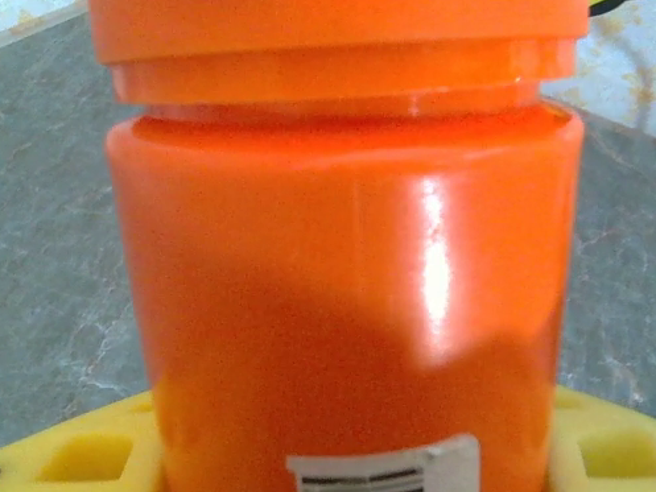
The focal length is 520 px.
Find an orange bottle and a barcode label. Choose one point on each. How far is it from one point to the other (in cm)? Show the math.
Orange bottle: at (343, 172), depth ≈ 4.4 cm
Barcode label: at (420, 488), depth ≈ 5.3 cm
Difference across the image ≈ 3.3 cm
Depth difference = 5.3 − 4.4 = 0.9 cm
Distance = √(difference across the image² + depth difference²) = √(3.3² + 0.9²) = 3.4 cm
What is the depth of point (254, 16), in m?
0.044
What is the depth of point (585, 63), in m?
0.619
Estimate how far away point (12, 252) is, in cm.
34.3
